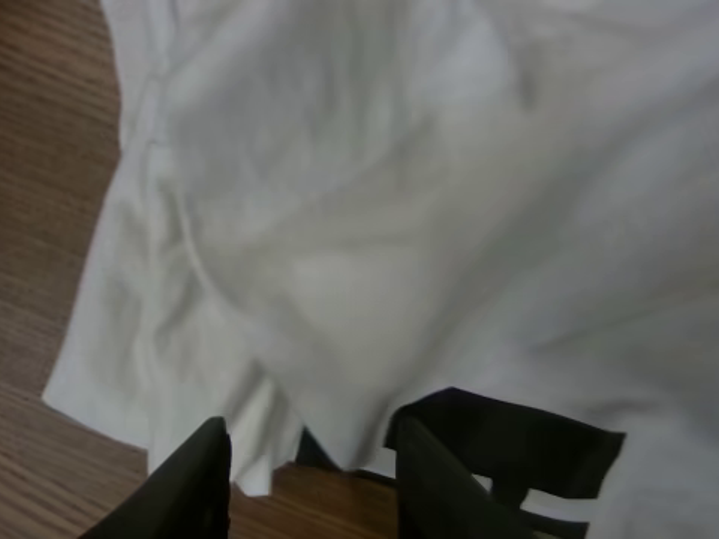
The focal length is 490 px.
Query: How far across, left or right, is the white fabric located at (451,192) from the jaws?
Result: It comes to 4 cm right.
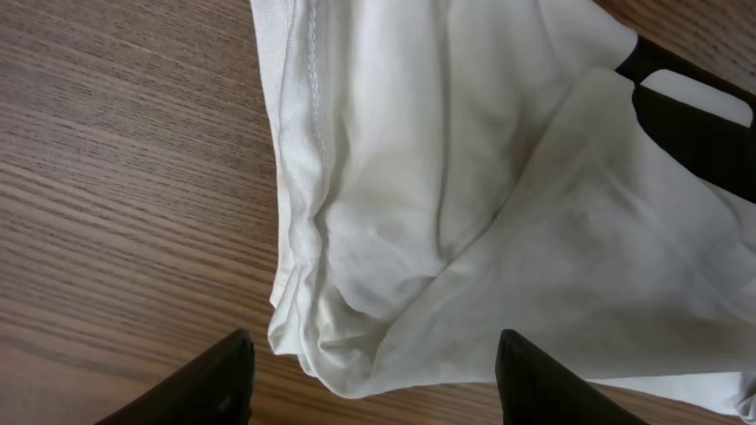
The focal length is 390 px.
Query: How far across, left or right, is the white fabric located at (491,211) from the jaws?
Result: It comes to 5 cm right.
